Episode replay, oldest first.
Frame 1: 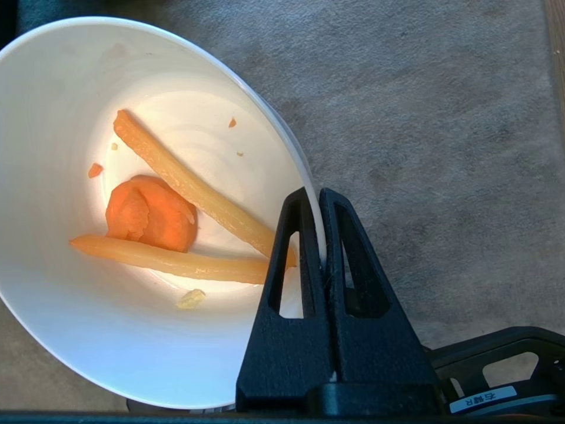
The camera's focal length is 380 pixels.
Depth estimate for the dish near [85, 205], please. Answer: 15.9 centimetres.
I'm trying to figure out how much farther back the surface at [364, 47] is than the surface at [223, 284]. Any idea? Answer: 51.5 centimetres.
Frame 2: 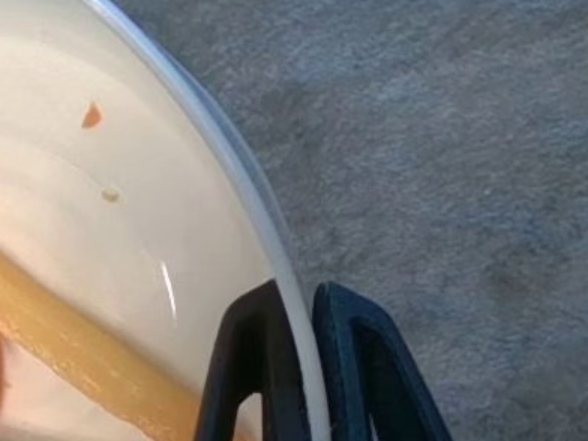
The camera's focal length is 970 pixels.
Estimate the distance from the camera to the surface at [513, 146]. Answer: 73.0 centimetres.
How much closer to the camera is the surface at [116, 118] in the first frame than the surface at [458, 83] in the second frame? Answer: 58.3 centimetres.
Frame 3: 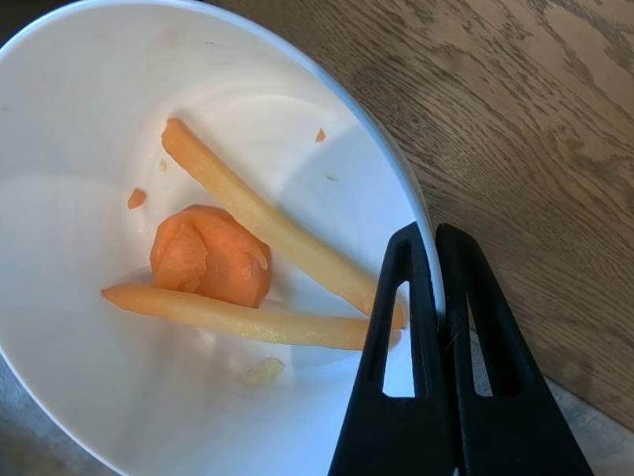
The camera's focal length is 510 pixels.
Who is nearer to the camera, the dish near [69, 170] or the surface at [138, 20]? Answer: The surface at [138, 20].
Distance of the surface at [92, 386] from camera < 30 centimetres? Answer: Yes.
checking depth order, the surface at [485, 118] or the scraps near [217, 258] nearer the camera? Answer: The scraps near [217, 258].
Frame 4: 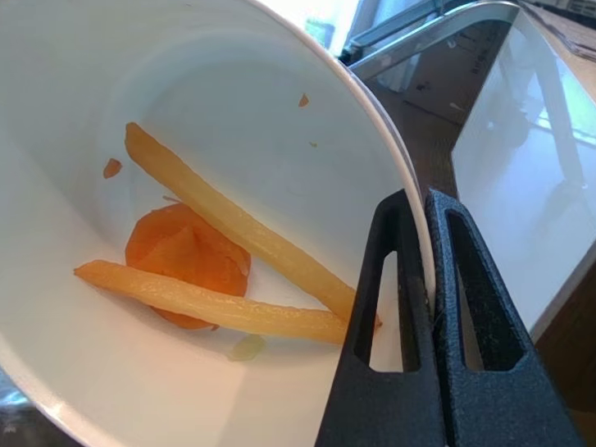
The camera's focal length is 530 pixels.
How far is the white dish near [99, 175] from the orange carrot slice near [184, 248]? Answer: 3.3 centimetres.
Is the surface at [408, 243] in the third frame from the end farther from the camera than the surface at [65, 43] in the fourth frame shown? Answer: Yes.
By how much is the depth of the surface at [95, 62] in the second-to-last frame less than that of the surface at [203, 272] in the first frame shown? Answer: 2.8 centimetres.
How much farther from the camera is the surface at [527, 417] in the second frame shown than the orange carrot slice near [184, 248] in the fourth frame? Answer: 57.6 centimetres.
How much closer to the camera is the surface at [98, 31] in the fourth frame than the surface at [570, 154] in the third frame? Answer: 31.4 centimetres.
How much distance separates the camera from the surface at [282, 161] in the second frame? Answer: 71.6 centimetres.
